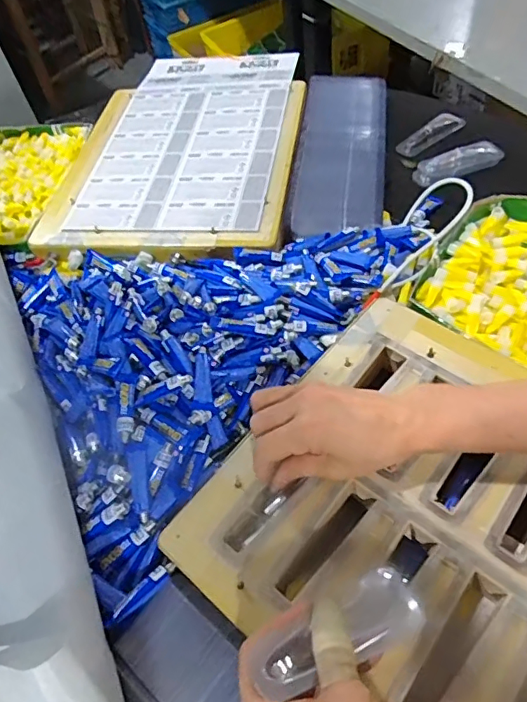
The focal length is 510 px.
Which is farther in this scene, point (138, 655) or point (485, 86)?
point (485, 86)

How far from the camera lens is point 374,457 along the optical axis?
1.098 feet

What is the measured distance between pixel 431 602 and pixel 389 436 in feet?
0.352

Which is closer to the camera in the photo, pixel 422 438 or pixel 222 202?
pixel 422 438

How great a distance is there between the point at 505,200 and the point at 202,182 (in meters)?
0.343

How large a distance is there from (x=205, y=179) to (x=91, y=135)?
9.41 inches

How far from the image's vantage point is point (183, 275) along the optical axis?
1.806 feet

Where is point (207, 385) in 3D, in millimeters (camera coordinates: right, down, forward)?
(-47, 29, 428)

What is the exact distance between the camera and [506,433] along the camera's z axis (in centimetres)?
32.3

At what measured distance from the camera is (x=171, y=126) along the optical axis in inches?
28.01

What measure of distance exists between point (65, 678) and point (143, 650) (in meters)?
0.084

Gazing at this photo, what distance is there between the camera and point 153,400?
1.420 feet

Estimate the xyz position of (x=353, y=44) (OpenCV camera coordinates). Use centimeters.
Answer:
(30.1, -101.8, 169.6)

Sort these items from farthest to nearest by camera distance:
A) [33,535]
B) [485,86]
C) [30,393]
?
[485,86]
[30,393]
[33,535]

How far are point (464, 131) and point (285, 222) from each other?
11.94 inches

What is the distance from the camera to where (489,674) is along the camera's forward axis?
1.006 ft

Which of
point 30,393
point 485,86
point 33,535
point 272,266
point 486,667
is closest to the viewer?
point 486,667

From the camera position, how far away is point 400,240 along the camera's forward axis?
540 mm

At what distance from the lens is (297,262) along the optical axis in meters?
0.538

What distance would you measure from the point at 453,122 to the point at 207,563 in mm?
636

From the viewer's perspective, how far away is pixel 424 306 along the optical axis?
1.585 feet

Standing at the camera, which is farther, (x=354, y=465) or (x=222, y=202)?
(x=222, y=202)

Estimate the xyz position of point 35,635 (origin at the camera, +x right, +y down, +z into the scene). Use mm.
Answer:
(-128, 160, 286)
